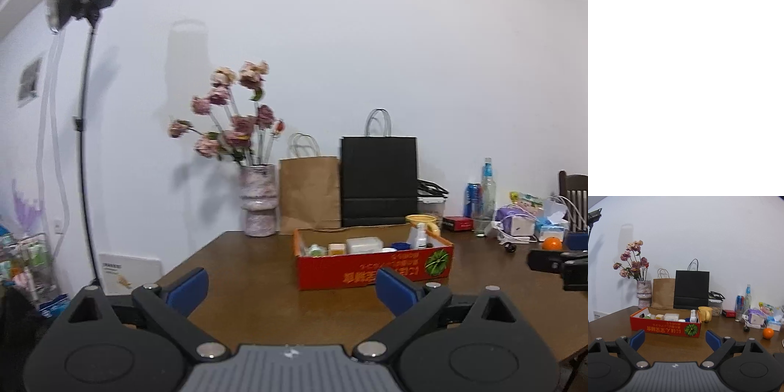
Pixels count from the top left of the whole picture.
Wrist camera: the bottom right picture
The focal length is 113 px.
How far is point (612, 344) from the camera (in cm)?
8.0
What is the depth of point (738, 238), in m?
0.735
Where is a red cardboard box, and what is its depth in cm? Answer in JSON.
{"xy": [665, 328], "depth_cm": 48.8}
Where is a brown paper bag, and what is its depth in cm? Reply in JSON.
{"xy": [663, 292], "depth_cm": 91.8}
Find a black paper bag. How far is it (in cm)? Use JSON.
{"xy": [691, 289], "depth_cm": 81.3}
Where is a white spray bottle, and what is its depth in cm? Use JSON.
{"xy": [693, 315], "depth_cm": 55.9}
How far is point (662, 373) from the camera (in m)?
0.048
